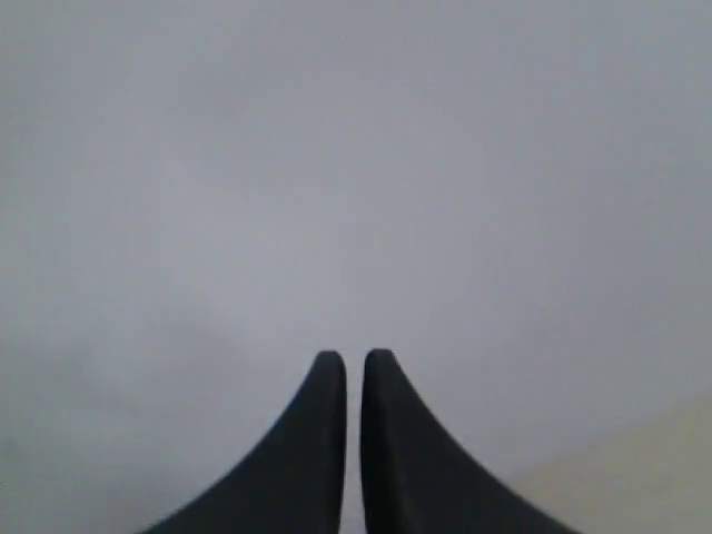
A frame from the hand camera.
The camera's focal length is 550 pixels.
What distance separates the spot at (445, 373) from the camera?
The depth of the spot at (445, 373) is 25.4 in.

Compute the depth of the spot at (239, 307) in camera coordinates.
The estimated depth of the spot at (239, 307) from the camera is 25.2 in.

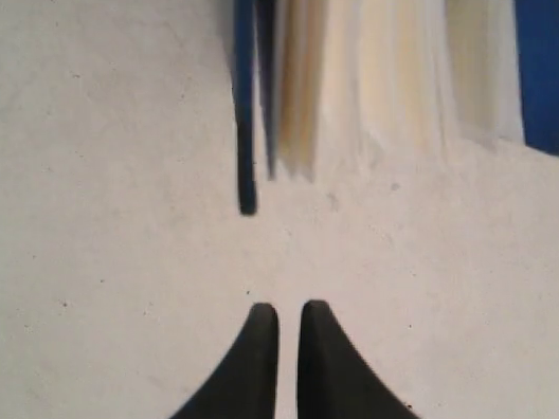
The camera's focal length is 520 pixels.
What distance separates the spot at (340, 364) from the camera?
The depth of the spot at (340, 364) is 3.5 in.

Compute the depth of the spot at (508, 374) in camera coordinates.
The estimated depth of the spot at (508, 374) from the camera is 12.9 in.

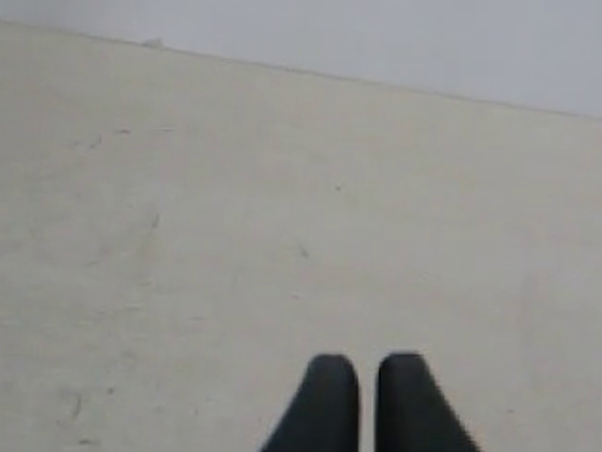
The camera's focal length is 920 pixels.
What distance separates the spot at (372, 64) from the camera?
The depth of the spot at (372, 64) is 30.9 in.

Compute the depth of the spot at (561, 379) in camera coordinates.
The estimated depth of the spot at (561, 379) from the camera is 23.0 in.

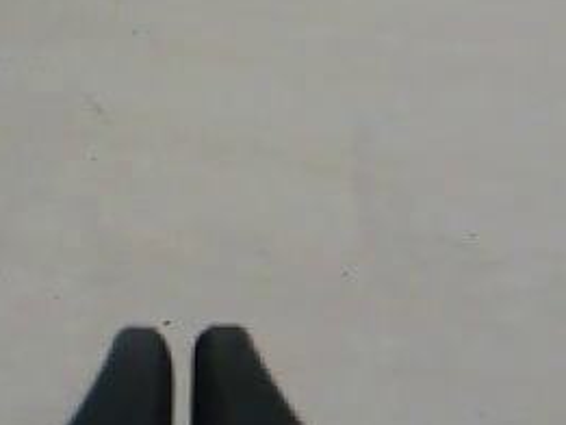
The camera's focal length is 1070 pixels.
What distance separates the spot at (22, 105) from the camera?
The depth of the spot at (22, 105) is 24.7 in.

Compute the depth of the spot at (330, 402) in camera coordinates.
The estimated depth of the spot at (330, 402) from the camera is 20.8 in.

